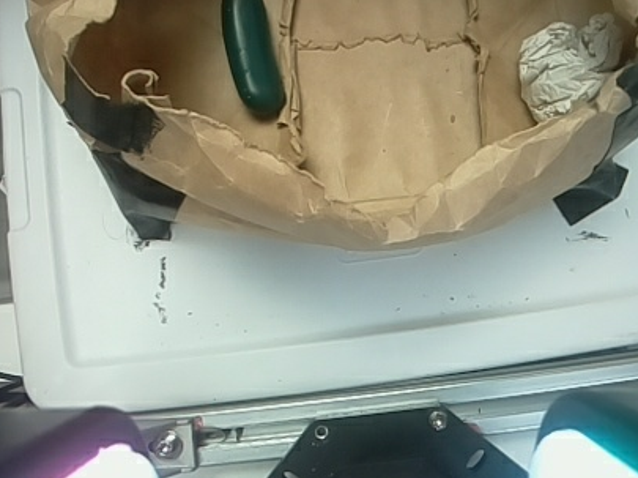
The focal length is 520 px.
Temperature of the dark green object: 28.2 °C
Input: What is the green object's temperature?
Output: The green object's temperature is 28.2 °C.
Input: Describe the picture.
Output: A torn brown paper or cardboard container holding a dark green object and a crumpled pale ball sits on a white plastic surface, with parts of a gripper at the bottom edge.
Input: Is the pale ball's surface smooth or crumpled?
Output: Crumpled
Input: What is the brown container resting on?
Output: It is resting on a white plastic surface with some dark marks.
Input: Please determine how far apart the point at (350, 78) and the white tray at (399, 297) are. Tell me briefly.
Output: Straight line: 129 millimetres.
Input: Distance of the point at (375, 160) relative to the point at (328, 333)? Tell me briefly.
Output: 102 millimetres
